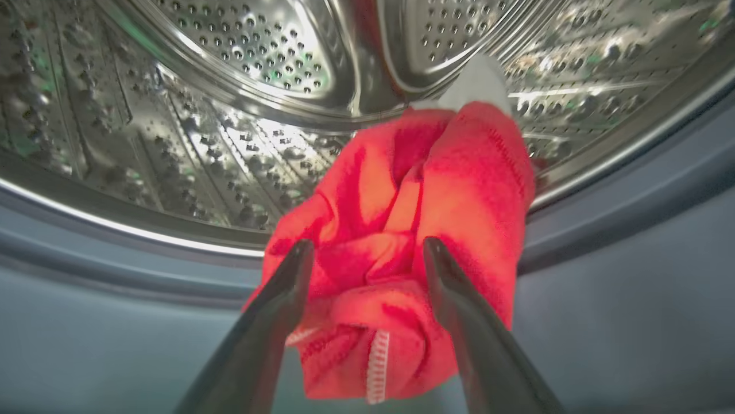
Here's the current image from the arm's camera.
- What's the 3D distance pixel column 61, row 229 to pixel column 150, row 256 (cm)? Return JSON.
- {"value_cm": 4.9}
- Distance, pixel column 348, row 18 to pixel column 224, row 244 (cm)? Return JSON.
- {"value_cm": 28.6}
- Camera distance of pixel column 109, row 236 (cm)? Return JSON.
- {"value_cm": 14.8}
